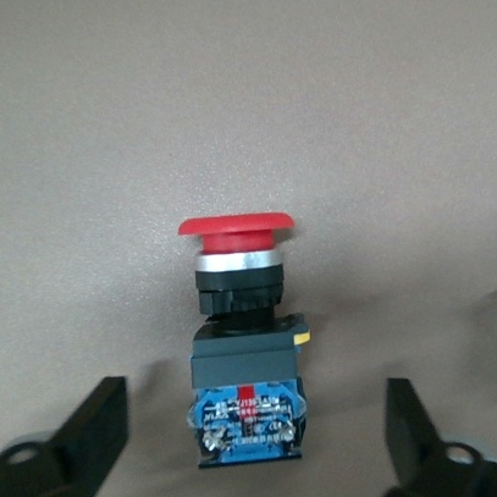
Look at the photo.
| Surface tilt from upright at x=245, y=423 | 84 deg |
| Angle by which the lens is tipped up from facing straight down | 2 deg |
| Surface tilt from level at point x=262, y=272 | 30 deg |
